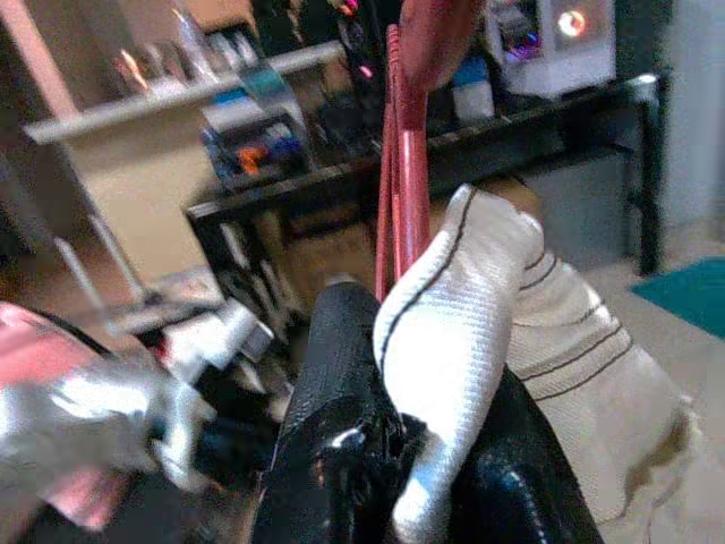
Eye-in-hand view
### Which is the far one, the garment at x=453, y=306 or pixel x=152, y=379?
pixel x=152, y=379

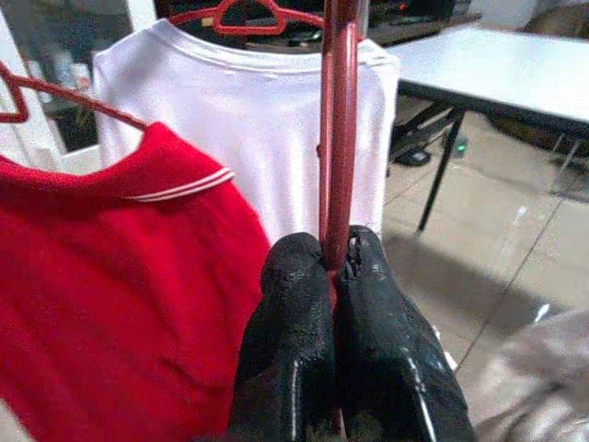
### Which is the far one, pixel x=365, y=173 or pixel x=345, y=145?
pixel x=365, y=173

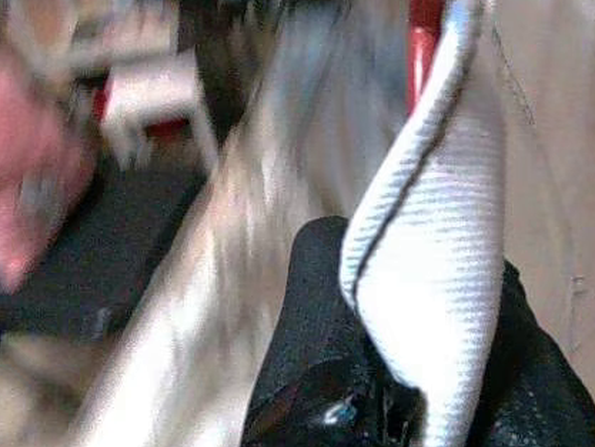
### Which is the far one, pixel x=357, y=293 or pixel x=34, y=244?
pixel x=34, y=244

